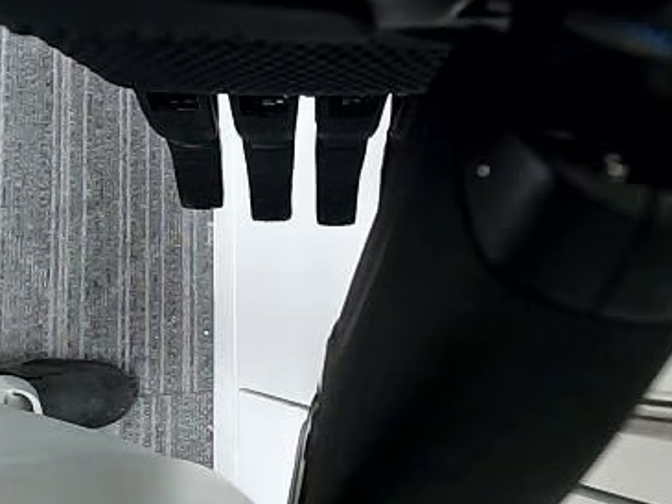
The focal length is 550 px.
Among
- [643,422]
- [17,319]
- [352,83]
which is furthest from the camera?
[17,319]

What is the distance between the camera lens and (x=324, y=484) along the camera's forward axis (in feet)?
0.22

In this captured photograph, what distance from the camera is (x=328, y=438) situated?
63mm

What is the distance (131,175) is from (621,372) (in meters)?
0.60

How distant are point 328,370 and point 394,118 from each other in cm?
4.0

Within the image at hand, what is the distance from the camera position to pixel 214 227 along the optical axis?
0.61 meters

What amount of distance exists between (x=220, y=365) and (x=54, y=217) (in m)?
0.23

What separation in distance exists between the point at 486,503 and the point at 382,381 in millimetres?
22

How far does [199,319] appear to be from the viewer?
1.968 ft

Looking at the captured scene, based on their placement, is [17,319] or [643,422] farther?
[17,319]

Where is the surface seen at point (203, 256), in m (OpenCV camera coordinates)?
(-0.148, 0.005, 0.610)

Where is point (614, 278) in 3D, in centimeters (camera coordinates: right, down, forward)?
(2.1, 0.2, 4.3)

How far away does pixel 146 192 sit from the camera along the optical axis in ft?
1.95

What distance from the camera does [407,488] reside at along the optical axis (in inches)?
2.44

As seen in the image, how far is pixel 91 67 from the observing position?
72 mm

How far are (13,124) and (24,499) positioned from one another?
22.77 inches

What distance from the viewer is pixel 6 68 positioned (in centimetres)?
55.6

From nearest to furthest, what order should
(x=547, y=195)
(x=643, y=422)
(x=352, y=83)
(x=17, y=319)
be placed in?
(x=547, y=195)
(x=352, y=83)
(x=643, y=422)
(x=17, y=319)

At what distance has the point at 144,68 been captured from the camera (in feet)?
0.24

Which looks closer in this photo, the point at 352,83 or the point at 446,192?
the point at 446,192

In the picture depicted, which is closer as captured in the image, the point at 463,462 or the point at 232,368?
the point at 463,462

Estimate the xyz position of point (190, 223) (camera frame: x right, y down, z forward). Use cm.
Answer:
(-16.2, -3.2, 60.9)

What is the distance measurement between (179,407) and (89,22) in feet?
1.89
